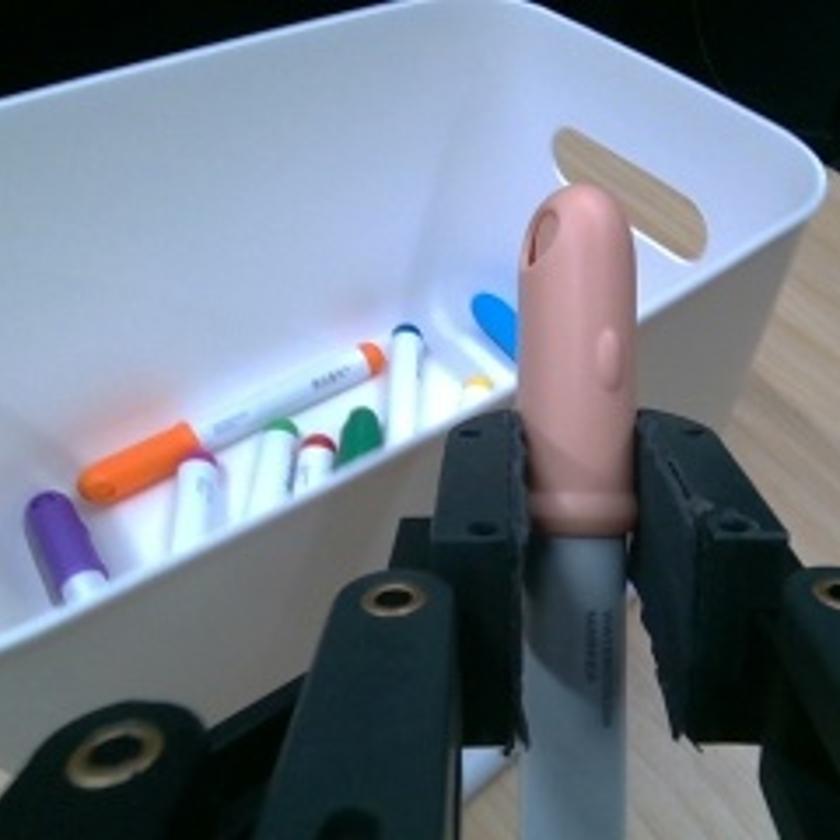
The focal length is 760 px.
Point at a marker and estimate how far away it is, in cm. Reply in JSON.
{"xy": [134, 467], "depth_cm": 29.8}
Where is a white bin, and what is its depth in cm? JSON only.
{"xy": [89, 250], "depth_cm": 26.1}
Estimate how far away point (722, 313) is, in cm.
19.7
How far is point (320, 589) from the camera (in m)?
0.159
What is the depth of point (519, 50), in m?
0.293
